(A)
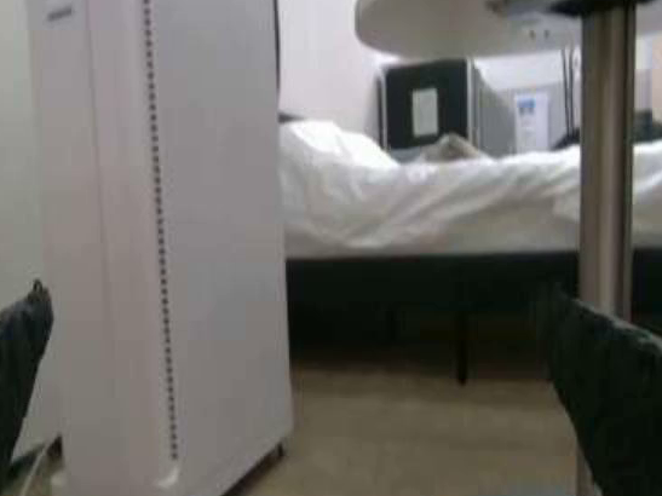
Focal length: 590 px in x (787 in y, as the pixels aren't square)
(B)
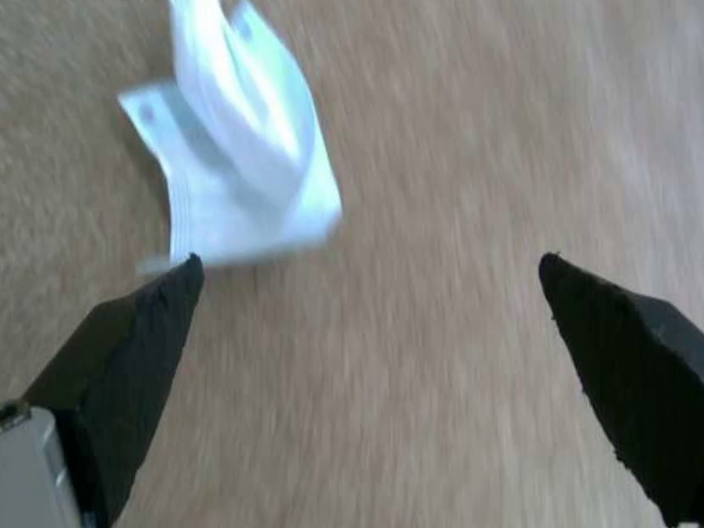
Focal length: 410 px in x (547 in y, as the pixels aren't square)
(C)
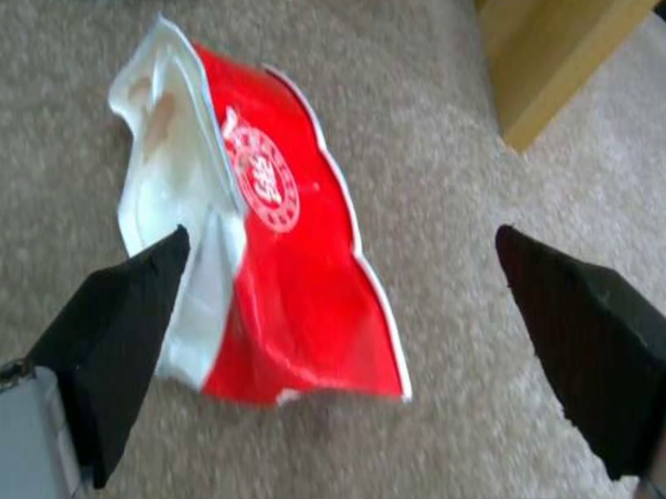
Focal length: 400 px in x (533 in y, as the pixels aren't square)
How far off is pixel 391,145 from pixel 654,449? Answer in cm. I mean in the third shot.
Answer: 22.6 cm
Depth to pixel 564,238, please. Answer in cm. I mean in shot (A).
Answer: 167.6 cm
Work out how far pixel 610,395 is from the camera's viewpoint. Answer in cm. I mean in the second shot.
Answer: 9.6 cm
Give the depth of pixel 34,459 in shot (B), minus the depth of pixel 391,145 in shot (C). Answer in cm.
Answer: -22.4 cm
